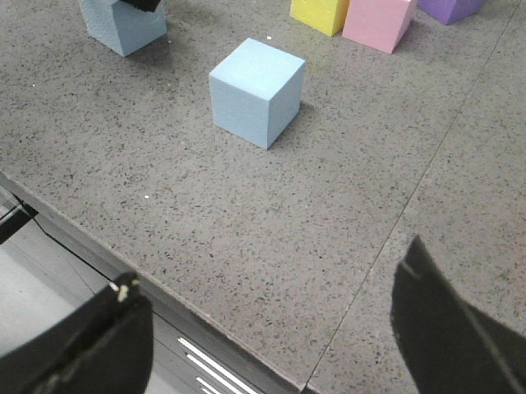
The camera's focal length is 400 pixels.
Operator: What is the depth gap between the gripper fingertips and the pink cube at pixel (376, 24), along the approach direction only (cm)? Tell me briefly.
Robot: Around 37.0 centimetres to go.
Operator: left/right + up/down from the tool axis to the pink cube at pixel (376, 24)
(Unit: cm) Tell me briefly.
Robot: 11.8 centimetres to the right and 8.2 centimetres up.
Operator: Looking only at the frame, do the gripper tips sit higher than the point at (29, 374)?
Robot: Yes.
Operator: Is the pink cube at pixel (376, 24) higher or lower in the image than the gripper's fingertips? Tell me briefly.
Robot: The pink cube at pixel (376, 24) is higher in the image.
